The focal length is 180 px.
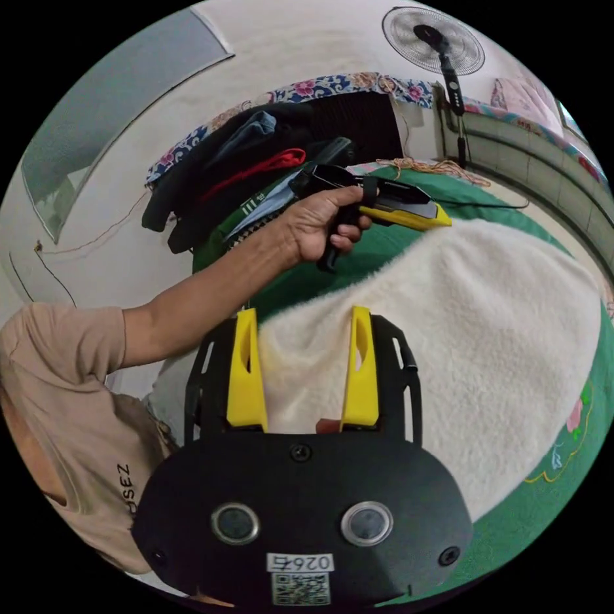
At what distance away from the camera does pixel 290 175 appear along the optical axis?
433 mm

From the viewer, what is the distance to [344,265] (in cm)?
38.2

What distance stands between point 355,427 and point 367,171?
3.307ft

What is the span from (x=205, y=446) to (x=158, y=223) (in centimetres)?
59.3

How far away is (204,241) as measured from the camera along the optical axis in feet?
1.705

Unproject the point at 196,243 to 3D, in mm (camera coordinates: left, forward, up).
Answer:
(352, 507, 204)

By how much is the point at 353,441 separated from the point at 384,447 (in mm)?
10

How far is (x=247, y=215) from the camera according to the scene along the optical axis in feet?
1.563

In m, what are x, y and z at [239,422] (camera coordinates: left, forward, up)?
(0.025, 0.058, -0.043)

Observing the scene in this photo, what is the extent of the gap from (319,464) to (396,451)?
24 millimetres

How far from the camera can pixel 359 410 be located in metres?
0.062

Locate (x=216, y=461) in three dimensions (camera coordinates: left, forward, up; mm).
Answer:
(27, 39, -46)

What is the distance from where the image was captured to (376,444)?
0.144 ft

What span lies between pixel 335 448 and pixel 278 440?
1.7cm

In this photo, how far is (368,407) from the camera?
0.062 meters

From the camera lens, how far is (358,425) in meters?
0.058

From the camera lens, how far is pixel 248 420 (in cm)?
5.9

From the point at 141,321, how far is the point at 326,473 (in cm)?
29.2
